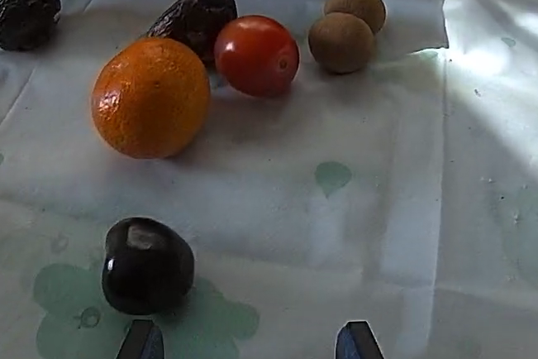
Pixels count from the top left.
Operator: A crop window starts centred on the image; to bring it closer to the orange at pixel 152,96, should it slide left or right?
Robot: left
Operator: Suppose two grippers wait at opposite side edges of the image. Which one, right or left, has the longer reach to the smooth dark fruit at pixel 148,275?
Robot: right
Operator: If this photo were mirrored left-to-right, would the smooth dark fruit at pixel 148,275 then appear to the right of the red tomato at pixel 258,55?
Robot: yes
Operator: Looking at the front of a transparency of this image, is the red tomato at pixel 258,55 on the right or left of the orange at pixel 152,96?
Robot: right
